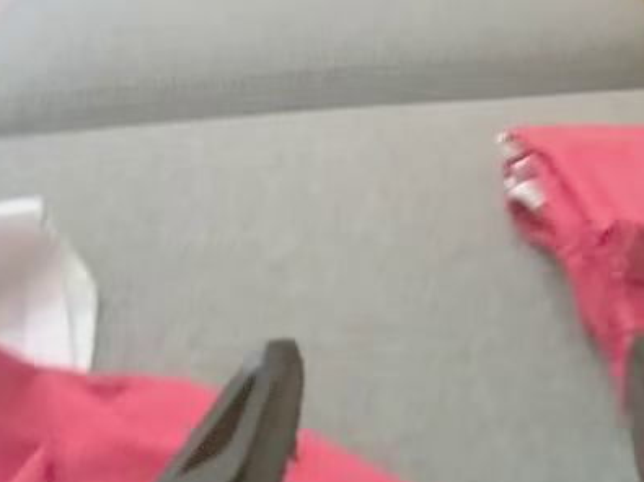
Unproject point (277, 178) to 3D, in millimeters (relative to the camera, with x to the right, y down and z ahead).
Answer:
(-18, -27, 360)

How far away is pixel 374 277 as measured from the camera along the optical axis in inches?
11.43

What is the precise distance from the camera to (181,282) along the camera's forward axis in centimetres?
29.9

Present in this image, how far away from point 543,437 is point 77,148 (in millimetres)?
281

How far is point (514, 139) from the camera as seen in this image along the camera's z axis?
1.039 ft

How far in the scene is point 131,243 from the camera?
0.326m

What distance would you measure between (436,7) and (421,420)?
0.432 metres

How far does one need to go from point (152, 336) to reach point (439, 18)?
393 mm

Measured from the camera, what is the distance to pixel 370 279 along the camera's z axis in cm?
28.9

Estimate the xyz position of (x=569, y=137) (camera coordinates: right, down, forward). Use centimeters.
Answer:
(8.8, -3.7, 27.8)

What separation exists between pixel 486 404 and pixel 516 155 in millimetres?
122

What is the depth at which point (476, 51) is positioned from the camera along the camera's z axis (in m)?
0.567

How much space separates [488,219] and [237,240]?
0.323ft

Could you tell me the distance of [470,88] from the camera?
56.4 centimetres

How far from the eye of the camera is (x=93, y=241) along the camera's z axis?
0.329 m

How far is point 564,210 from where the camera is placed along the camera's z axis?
248mm

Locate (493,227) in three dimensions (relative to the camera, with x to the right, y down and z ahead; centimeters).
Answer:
(6.7, -0.6, 30.8)

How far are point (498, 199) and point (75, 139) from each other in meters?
0.220
